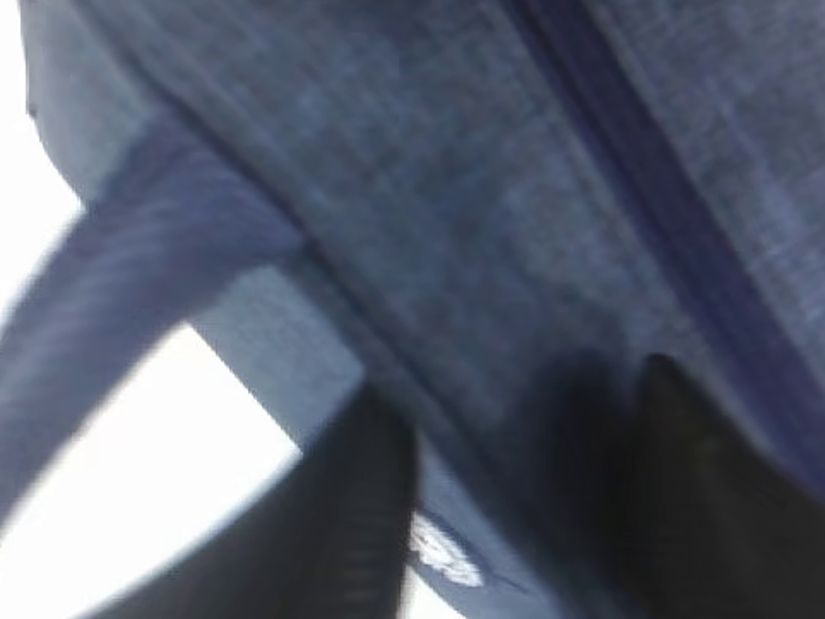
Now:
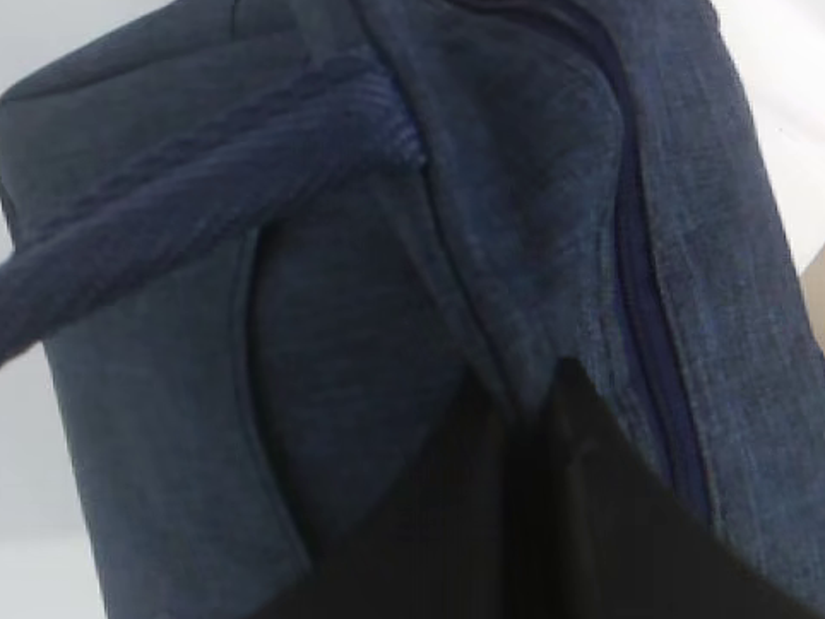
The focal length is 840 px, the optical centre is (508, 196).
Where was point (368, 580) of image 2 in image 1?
on the gripper
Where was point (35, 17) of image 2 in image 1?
out of view
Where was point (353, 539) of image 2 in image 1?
on the gripper
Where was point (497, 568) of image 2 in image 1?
on the gripper
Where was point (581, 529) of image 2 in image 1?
on the gripper
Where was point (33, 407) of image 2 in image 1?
out of view
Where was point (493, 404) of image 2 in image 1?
on the gripper
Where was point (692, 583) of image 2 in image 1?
on the gripper
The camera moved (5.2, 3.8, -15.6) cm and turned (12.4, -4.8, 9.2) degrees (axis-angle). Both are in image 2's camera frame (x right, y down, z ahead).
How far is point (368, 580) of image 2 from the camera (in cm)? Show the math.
Match in image 1: it moves with the camera, so can't triangulate
Estimated depth ≈ 6.7 cm
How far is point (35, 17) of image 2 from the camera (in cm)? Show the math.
Match in image 1: out of view, so can't triangulate
Estimated depth ≈ 36.1 cm
